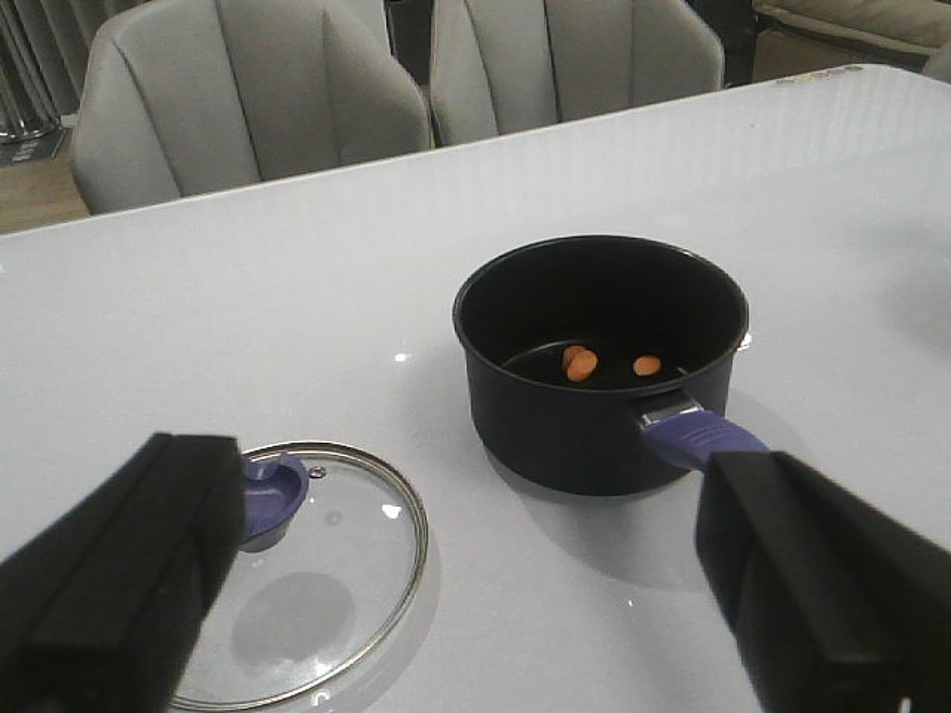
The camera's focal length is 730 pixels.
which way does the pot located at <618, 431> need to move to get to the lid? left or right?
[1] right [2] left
[2] left
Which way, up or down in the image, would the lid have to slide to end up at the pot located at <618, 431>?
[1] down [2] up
[2] up
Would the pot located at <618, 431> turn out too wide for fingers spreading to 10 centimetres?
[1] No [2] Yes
[2] Yes
